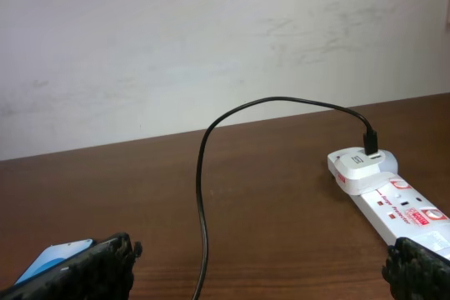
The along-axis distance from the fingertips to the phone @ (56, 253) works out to 7 inches.
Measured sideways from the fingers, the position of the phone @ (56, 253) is 11 inches to the left.
